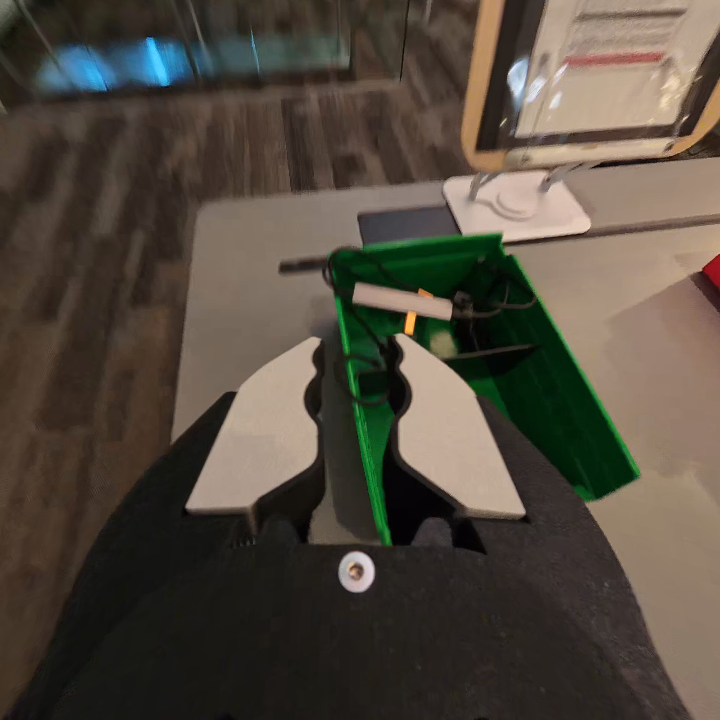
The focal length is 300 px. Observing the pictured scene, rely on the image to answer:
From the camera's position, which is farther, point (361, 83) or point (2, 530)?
point (361, 83)

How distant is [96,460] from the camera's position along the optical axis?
103.8 centimetres

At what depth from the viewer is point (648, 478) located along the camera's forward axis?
33.1 centimetres

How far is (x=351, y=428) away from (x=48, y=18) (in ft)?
16.522

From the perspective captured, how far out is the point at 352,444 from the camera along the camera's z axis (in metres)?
0.346

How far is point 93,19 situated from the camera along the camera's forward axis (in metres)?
2.826

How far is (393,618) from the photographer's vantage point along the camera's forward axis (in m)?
0.044

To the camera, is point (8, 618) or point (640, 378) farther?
point (8, 618)

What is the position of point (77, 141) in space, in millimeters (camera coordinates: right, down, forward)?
(-1782, -1377, 1908)

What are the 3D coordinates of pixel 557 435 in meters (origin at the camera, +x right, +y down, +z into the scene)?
(0.201, 0.077, 0.308)

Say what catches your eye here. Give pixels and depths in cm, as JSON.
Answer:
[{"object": "green bin", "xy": [545, 389], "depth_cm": 31.7}, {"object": "orange tag", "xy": [410, 322], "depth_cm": 31.1}, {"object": "white stand", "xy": [518, 206], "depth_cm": 52.0}, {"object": "black divider", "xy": [495, 352], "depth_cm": 31.7}, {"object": "grey hub", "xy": [401, 302], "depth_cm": 31.1}]

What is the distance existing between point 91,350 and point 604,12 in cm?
165.9

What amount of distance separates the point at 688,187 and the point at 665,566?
672mm

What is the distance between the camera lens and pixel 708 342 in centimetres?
41.2

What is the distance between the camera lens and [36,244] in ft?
4.923

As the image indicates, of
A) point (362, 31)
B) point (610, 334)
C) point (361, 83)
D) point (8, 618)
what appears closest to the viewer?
point (610, 334)

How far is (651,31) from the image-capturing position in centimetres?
31.5

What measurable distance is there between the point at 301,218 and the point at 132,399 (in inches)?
41.46
